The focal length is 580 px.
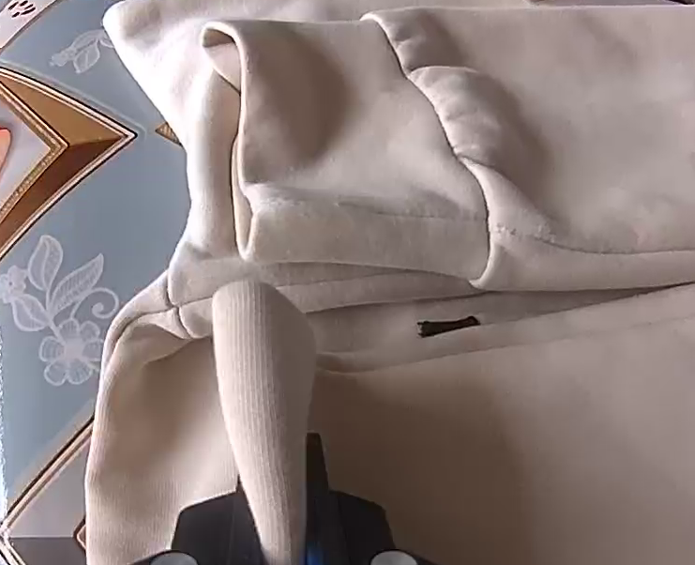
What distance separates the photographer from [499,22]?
0.212 metres

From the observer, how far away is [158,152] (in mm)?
188

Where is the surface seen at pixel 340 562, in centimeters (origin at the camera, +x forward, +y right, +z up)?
(8.1, 0.0, -4.3)

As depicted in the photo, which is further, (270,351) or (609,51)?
(609,51)

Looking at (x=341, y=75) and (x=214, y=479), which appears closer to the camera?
(x=214, y=479)

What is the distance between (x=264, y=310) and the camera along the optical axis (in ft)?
0.370

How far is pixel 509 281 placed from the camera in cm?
14.3

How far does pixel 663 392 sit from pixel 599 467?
32mm

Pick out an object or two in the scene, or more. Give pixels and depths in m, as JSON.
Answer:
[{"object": "tabletop", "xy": [7, 210], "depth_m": 0.177}]

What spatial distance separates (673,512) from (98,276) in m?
0.174

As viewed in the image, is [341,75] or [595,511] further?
[341,75]

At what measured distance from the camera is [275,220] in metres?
0.134

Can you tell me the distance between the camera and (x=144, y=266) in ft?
0.533

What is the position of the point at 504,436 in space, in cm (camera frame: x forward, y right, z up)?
(12.7, 3.7, -3.5)

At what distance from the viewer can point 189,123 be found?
6.72 inches

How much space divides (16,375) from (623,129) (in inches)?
8.48

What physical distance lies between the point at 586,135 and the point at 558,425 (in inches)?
4.11

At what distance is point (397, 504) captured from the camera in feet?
0.385
